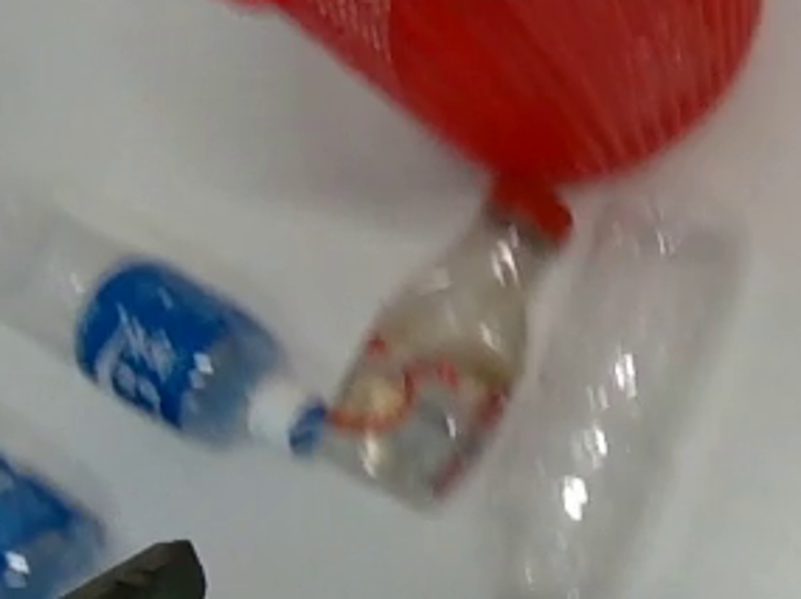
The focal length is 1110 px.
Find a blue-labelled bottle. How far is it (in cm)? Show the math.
Pixel: (141, 327)
Endpoints: (104, 388), (174, 269)
Size in pixels = √((174 - 104)² + (388 - 269)²) = 138 px
True size ≈ 6.1 cm
Depth = focal length × true size / size in pixels = 1110 × 6.1 / 138 = 49.1 cm
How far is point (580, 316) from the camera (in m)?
0.493
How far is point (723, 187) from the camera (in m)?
0.489
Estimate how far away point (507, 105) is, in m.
0.415
